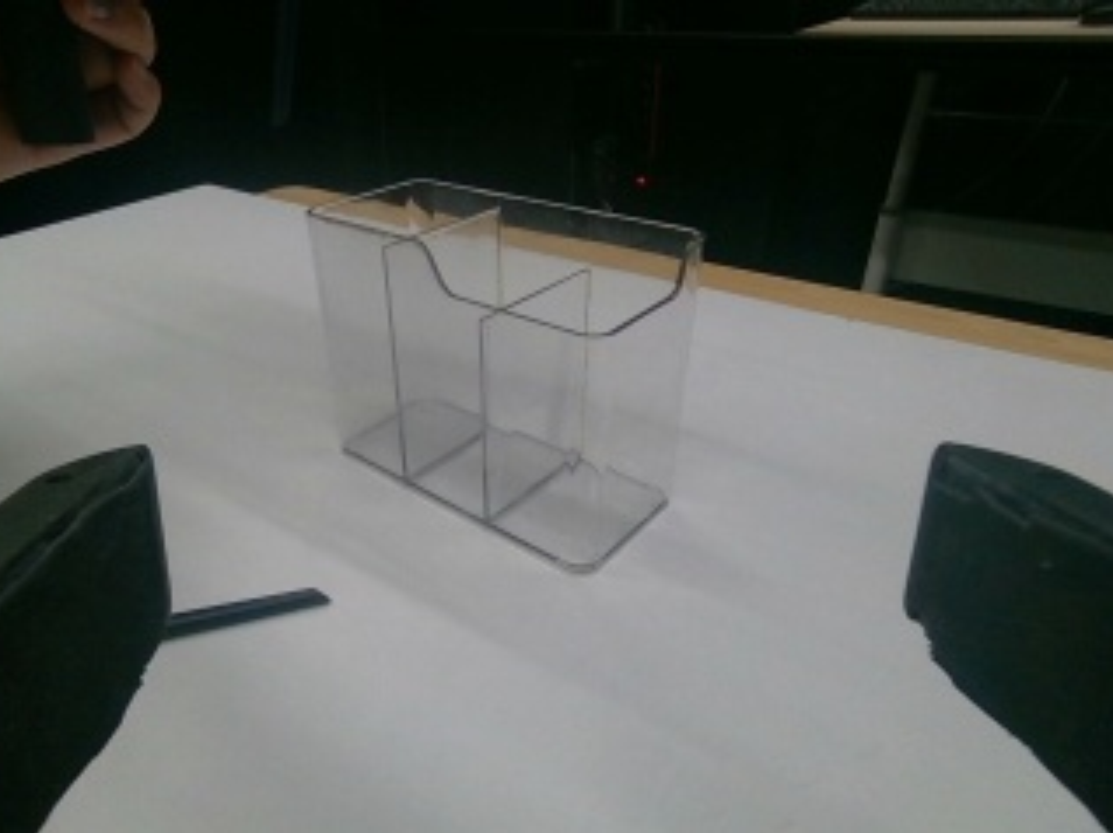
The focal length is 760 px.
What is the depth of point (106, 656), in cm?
7.2
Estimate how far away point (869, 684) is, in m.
0.208
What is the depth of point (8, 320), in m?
0.465
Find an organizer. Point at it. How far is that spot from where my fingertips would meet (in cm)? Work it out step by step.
Where the fingertips would meet: at (524, 464), depth ≈ 11.2 cm
Organizer: at (519, 376), depth ≈ 22.9 cm
Ahead = object depth − fingertip depth = 22.9 − 11.2 = 11.7 cm
Right of the fingertips ≈ 0.8 cm
Down from the fingertips ≈ -2.0 cm
Distance = √(ahead² + right² + down²) = √(11.7² + 0.8² + (-2.0)²) = 11.9 cm
